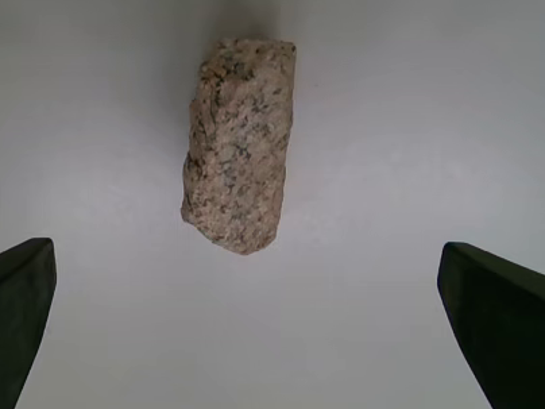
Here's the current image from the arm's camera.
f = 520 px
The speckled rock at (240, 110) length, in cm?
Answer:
Roughly 5.6 cm
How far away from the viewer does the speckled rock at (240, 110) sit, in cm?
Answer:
Roughly 11.8 cm
